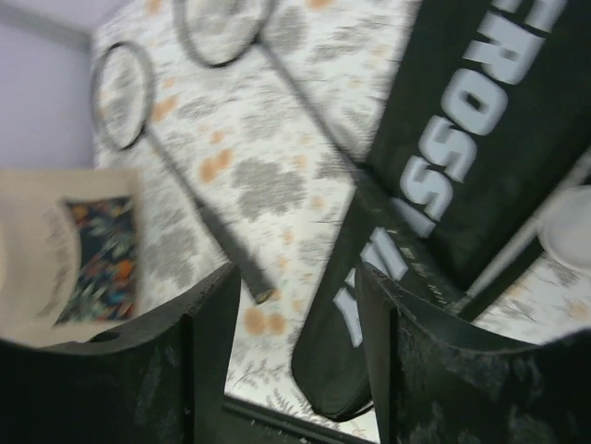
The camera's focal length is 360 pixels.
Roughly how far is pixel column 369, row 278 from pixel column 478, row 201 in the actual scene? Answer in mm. Roughly 248 mm.
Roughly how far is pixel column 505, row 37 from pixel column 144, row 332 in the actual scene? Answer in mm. Roughly 364 mm.
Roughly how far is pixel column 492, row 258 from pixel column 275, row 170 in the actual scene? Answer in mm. Roughly 277 mm.
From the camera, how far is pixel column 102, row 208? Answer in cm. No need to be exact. Around 62 cm.
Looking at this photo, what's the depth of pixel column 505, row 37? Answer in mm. That's 309 mm.
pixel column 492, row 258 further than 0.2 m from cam Yes.
